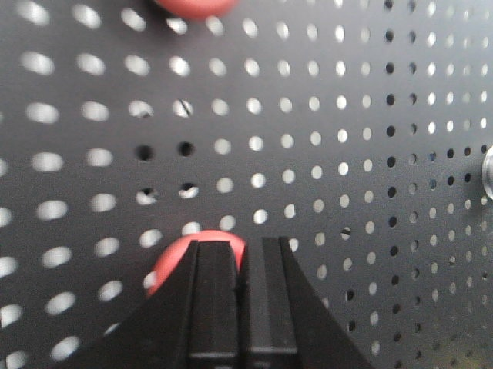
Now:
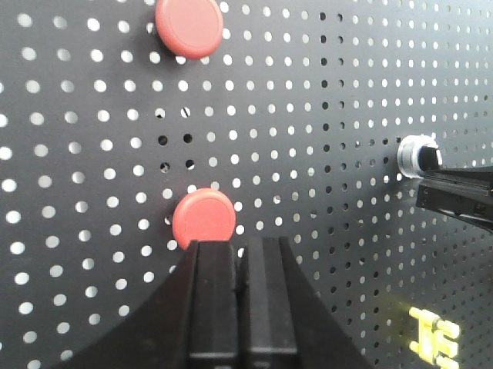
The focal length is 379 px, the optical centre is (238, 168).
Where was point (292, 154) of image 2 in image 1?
[342, 172]
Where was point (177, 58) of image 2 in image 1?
[173, 23]
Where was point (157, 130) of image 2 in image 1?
[137, 137]
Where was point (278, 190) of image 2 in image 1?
[322, 225]
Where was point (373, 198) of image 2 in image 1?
[451, 232]
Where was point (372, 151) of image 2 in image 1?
[450, 165]
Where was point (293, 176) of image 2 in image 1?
[344, 204]
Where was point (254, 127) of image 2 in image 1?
[288, 132]
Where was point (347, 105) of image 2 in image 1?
[419, 100]
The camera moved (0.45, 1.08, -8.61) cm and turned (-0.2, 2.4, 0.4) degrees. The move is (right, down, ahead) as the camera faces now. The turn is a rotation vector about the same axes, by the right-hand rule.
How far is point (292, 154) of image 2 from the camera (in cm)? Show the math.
Same point in image 1: (342, 172)
Lens distortion: small
Without the rotation = (342, 172) rotated by (0.2, -2.4, -0.4) degrees = (325, 170)
Disparity in x = 325 - 292 = 33 px
Pixels from centre = 325 - 238 = 87 px
Depth = (focal length × move right - pixels from centre × move ahead) / disparity = (379 × 0.45 - 87 × (-8.61)) / 33 = (170.55 - (-749.07)) / 33 = 919.62 / 33 = 27.9 cm
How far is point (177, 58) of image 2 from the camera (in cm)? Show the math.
Same point in image 1: (173, 23)
Lens distortion: small
Without the rotation = (173, 23) rotated by (0.2, -2.4, -0.4) degrees = (155, 21)
Disparity in y = 21 - 58 = -37 px
Pixels from centre = 21 - 168 = -147 px
Depth = (focal length × move down - pixels from centre × move ahead) / disparity = (379 × 1.08 - (-147) × (-8.61)) / (-37) = (409.32 - 1265.67) / (-37) = -856.35 / (-37) = 23.1 cm
